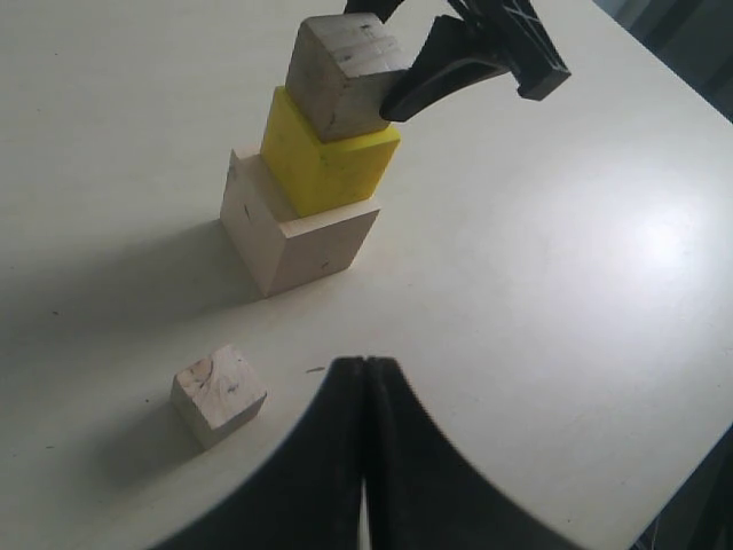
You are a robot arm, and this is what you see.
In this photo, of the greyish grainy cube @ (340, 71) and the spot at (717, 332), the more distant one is the spot at (717, 332).
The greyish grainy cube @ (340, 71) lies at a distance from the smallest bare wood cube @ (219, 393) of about 193 millimetres.
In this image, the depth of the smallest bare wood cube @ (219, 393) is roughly 328 millimetres.
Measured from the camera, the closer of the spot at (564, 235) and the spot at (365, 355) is the spot at (365, 355).
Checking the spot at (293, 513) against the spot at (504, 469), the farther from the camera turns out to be the spot at (504, 469).
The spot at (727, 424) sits 490 millimetres from the camera.
